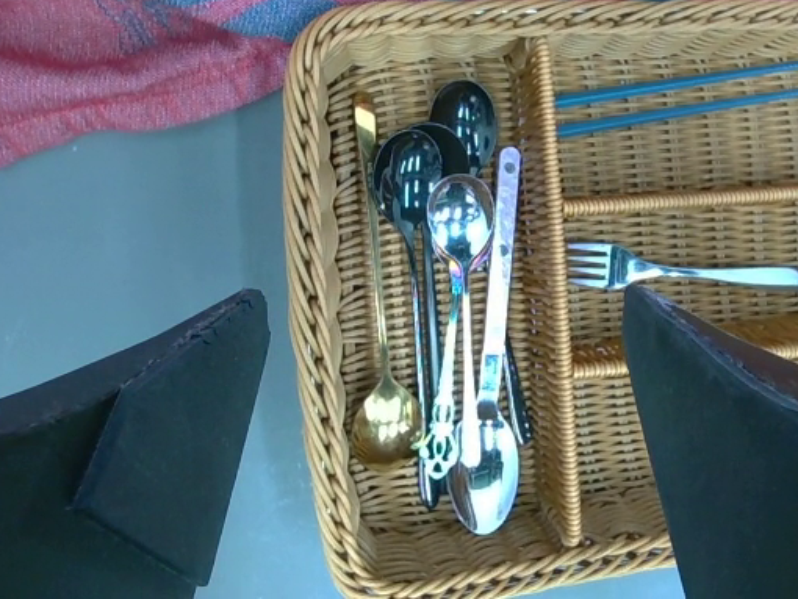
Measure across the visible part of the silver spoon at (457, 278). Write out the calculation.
Real size ≈ 15.8 cm
Endpoints: (453, 465), (460, 176)
Apparent size = √((460 − 453)² + (465 − 176)²) = 289 px
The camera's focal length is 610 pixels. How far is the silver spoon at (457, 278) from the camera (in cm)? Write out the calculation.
Depth = focal length × real size / apparent size = 610 × 15.8 / 289 = 33.3 cm
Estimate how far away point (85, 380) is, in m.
0.090
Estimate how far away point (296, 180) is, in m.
0.281
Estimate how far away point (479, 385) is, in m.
0.341
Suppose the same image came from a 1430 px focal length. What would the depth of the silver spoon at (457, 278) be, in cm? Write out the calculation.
Depth = focal length × real size / apparent size = 1430 × 15.8 / 289 = 78.2 cm
